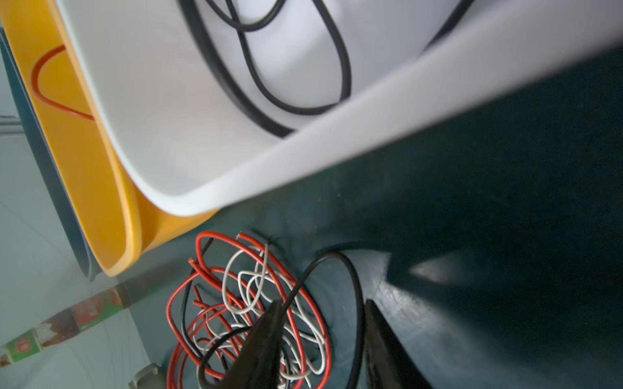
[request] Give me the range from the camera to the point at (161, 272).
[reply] 31.1 centimetres
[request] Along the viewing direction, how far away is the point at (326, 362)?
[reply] 13.3 centimetres
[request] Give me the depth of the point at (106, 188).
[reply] 19.6 centimetres
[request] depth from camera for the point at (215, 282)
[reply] 17.7 centimetres
